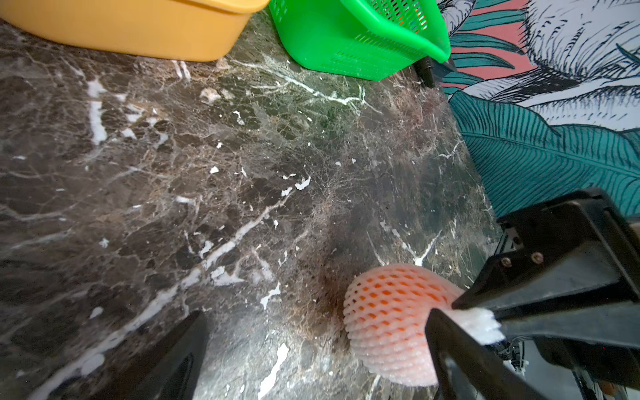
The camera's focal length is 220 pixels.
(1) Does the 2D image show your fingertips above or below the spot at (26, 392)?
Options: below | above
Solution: above
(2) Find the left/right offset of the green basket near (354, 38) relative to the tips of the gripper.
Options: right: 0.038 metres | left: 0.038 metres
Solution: right: 0.038 metres
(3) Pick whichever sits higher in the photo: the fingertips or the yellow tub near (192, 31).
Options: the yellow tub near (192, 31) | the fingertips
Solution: the yellow tub near (192, 31)
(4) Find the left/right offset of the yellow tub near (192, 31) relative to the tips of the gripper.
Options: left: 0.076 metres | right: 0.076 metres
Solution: left: 0.076 metres
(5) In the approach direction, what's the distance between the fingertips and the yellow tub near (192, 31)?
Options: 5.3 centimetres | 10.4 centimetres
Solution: 10.4 centimetres
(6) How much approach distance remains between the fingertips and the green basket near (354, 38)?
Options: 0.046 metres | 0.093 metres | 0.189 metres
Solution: 0.189 metres
